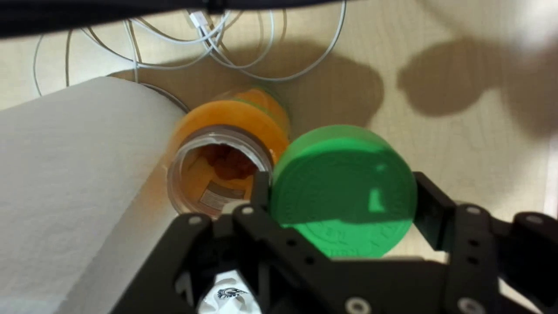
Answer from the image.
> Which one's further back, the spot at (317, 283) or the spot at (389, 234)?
spot at (389, 234)
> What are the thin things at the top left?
White cables
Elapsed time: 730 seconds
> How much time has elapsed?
730 seconds
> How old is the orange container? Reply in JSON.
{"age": null, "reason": "The photo doesn't show how old the container is."}
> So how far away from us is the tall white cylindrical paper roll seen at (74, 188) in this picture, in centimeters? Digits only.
16.5
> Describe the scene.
A black gripper holds a round green lid above a light wooden surface. Beside it is an open orange container, with white cables behind and a large white roll-like object on the left. A white item with a black logo is partly visible at the bottom.
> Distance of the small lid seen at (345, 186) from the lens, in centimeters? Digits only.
14.7
